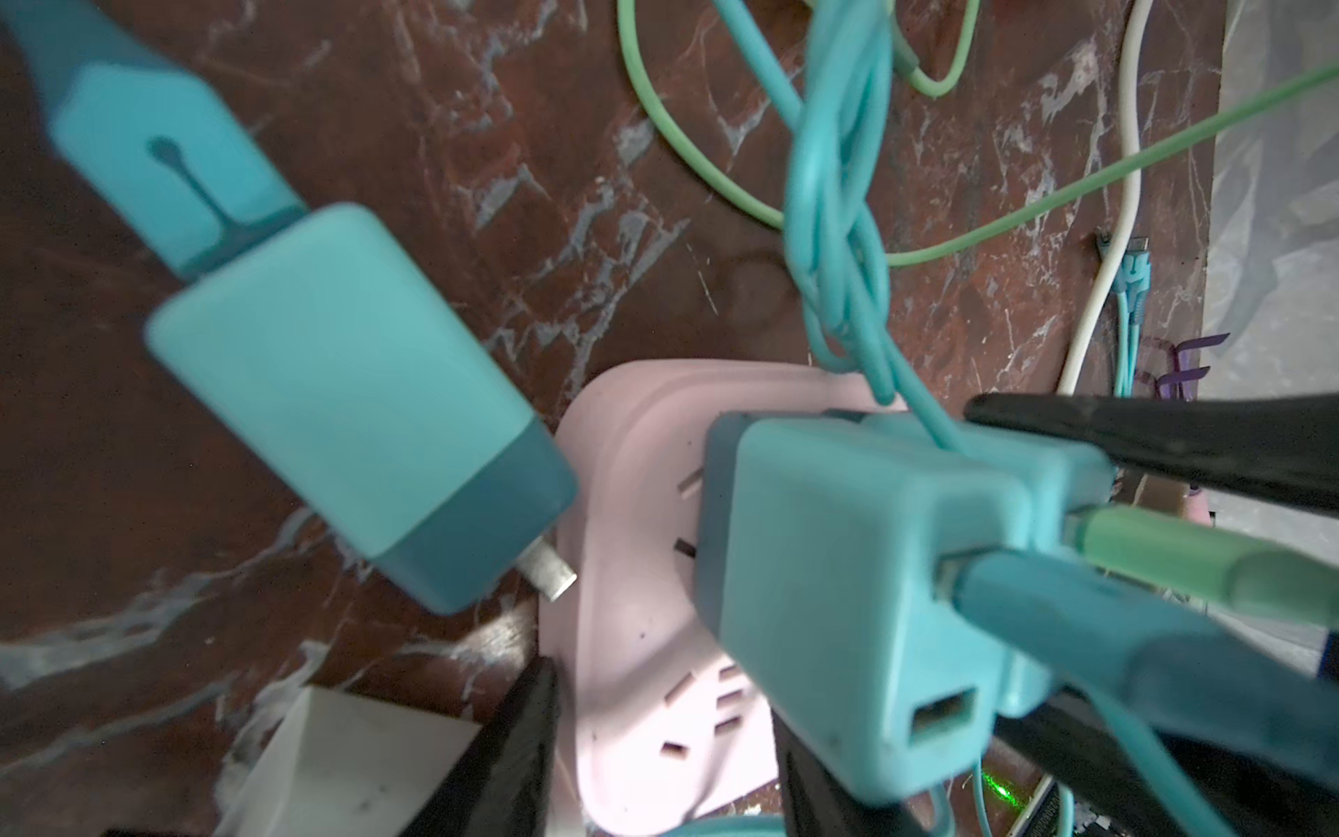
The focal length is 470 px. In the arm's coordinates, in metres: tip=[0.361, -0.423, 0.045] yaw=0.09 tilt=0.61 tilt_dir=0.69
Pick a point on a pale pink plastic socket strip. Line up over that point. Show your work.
Pale pink plastic socket strip: at (667, 722)
Spot straight below the gripper: (662, 688)
Gap right in the picture ≈ 0.000 m
Gap up in the picture ≈ -0.005 m
Picture right, in the arm's axes = (cos(yaw), sin(yaw)) = (cos(0.09), sin(0.09)) = (0.996, 0.090)
Picture up, in the arm's axes = (-sin(yaw), cos(yaw)) = (-0.090, 0.996)
Move = gap right × picture right + gap up × picture up = 0.000 × (0.996, 0.090) + (-0.005) × (-0.090, 0.996) = (0.000, -0.005) m
Target = tip + move = (0.361, -0.423) + (0.000, -0.005) = (0.361, -0.428) m
Distance to move = √(0.000² + (-0.005)²) = 0.005 m
Lined up before the move (within 0.02 m)? 0.005 < 0.02, so yes
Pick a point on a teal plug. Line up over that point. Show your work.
Teal plug: at (848, 655)
Spot straight below the gripper: (662, 688)
Gap right in the picture ≈ 0.004 m
Gap up in the picture ≈ 0.028 m
Picture right, in the arm's axes = (cos(yaw), sin(yaw)) = (cos(0.09), sin(0.09)) = (0.996, 0.090)
Picture up, in the arm's axes = (-sin(yaw), cos(yaw)) = (-0.090, 0.996)
Move = gap right × picture right + gap up × picture up = 0.004 × (0.996, 0.090) + 0.028 × (-0.090, 0.996) = (0.001, 0.028) m
Target = tip + move = (0.361, -0.423) + (0.001, 0.028) = (0.362, -0.395) m
Distance to move = √(0.001² + 0.028²) = 0.028 m
Lined up before the move (within 0.02 m)? 0.028 ≥ 0.02, so no
